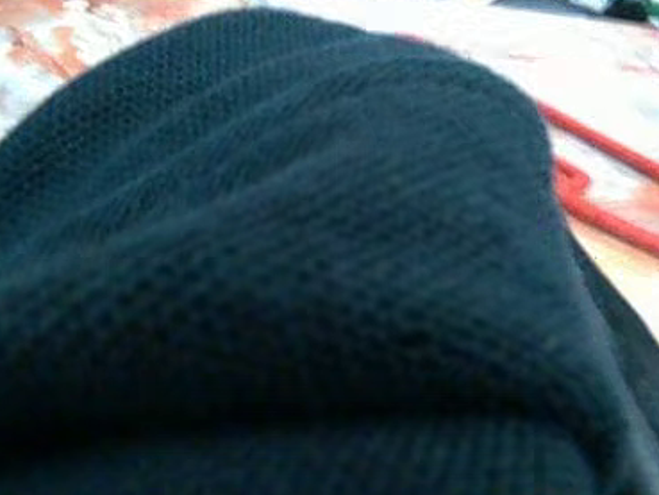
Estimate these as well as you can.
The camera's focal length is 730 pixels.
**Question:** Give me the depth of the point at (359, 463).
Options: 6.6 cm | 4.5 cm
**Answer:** 6.6 cm

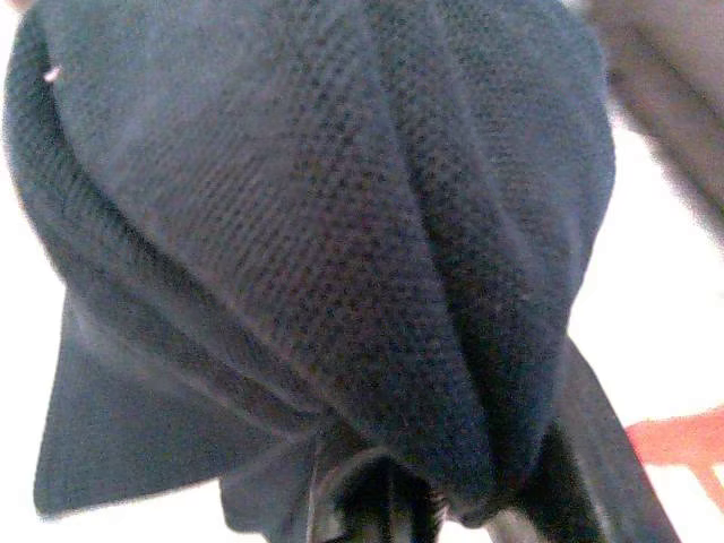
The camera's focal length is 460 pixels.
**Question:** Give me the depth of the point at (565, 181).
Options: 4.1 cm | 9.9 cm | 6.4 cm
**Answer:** 6.4 cm

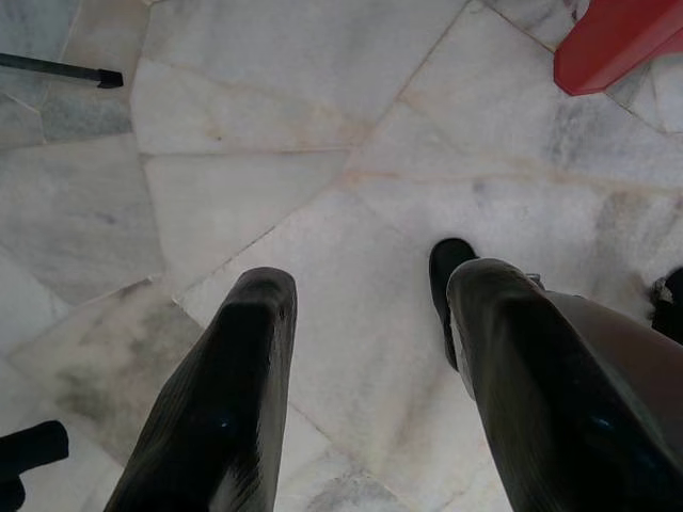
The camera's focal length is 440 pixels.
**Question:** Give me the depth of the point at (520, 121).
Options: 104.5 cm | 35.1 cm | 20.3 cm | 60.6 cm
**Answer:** 60.6 cm

